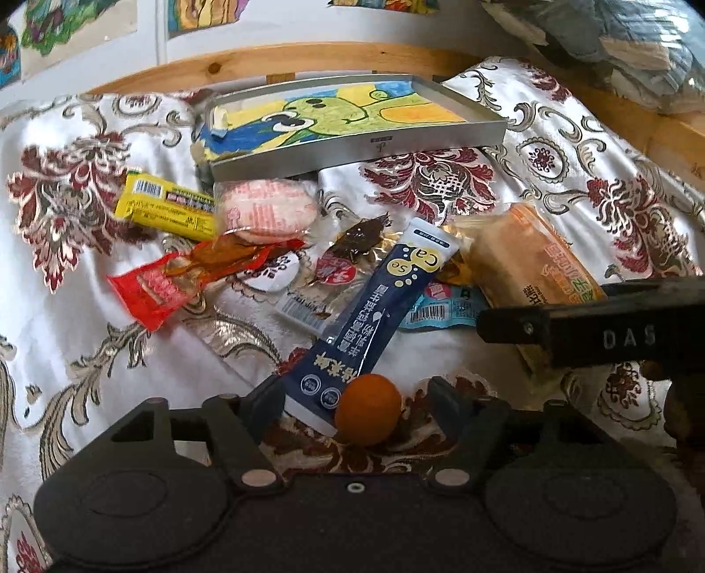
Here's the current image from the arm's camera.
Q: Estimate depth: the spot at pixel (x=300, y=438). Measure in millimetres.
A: 138 mm
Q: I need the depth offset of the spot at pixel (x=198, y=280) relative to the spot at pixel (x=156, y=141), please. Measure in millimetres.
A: -66 mm
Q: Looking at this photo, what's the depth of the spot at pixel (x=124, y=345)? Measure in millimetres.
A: 159 mm
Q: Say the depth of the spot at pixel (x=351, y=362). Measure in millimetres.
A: 184 mm
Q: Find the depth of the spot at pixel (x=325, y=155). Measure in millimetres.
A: 292 mm
